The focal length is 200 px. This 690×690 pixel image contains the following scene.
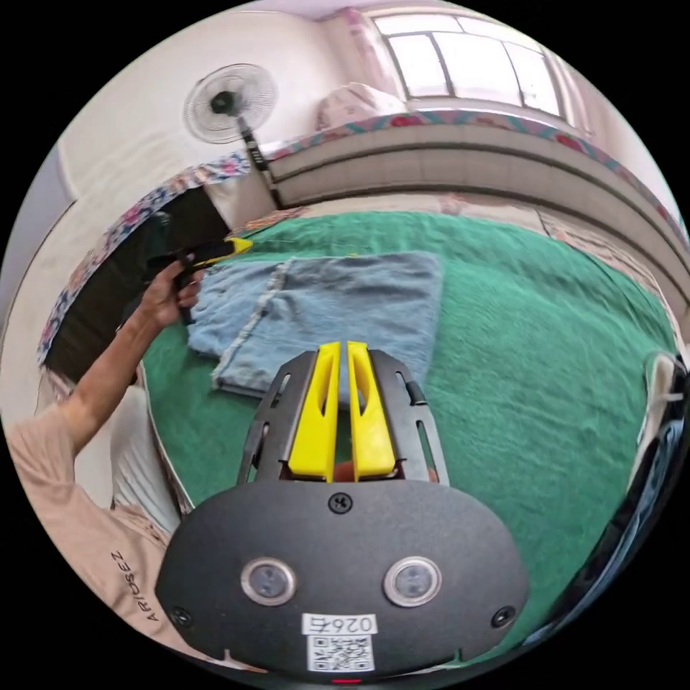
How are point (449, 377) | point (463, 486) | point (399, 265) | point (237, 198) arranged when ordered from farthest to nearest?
point (237, 198) > point (399, 265) > point (449, 377) > point (463, 486)

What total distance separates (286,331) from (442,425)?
0.362 meters

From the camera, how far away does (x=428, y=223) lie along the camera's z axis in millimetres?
535

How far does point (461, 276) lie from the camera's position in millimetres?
393

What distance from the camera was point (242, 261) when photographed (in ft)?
2.787

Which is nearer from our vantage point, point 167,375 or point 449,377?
point 449,377

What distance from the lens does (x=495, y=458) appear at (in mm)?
208

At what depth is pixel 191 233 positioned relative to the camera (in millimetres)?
1112

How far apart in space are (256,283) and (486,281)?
66.3 cm

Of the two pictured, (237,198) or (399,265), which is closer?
(399,265)

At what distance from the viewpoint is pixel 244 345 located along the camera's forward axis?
0.458 metres

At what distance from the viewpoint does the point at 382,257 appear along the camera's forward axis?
457 mm

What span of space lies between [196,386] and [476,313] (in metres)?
0.670

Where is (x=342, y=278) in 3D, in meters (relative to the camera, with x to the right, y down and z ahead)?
(-0.013, -0.181, 0.484)

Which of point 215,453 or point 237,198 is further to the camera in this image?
point 237,198

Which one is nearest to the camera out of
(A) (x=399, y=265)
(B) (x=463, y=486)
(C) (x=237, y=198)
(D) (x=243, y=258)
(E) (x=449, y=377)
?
(B) (x=463, y=486)

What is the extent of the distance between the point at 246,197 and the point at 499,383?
84.45 inches

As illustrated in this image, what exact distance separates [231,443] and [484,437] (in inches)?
16.69

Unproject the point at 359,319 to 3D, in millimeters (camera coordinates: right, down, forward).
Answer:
(23, -65, 401)

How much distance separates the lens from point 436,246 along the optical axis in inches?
18.49

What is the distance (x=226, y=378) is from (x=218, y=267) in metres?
0.734

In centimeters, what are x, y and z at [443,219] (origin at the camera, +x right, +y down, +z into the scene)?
(30.0, -41.8, 52.4)

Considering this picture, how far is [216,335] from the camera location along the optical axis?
1.710 feet
